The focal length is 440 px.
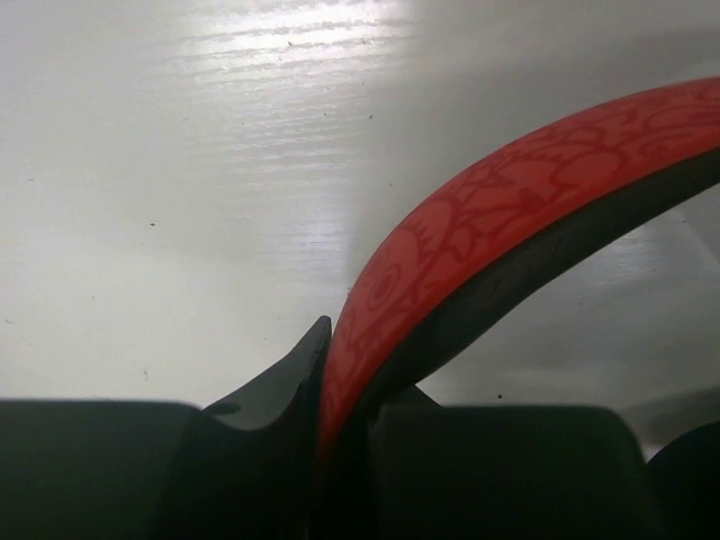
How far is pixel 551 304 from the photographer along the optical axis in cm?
15.6

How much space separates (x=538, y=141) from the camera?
7.5 centimetres

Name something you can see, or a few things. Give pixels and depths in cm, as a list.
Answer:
- red over-ear headphones [506, 191]: 7.0 cm

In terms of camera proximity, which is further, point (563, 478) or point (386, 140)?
point (386, 140)

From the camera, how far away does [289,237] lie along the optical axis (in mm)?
157

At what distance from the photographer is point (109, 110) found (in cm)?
14.1

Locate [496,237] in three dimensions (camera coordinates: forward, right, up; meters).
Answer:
(0.065, 0.020, 0.005)

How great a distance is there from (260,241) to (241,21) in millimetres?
70

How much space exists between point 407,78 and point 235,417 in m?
0.101

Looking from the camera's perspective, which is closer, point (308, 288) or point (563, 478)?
point (563, 478)

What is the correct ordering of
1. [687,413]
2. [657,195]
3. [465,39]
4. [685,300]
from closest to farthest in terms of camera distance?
[657,195] < [465,39] < [685,300] < [687,413]

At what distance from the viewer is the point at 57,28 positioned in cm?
13.0

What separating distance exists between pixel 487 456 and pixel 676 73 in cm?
12.6

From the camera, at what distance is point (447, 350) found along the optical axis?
0.072 metres

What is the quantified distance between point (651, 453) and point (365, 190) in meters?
0.169

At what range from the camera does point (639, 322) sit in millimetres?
154

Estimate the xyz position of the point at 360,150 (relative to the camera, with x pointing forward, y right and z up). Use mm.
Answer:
(136, 0, 38)

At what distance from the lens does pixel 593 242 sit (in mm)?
65
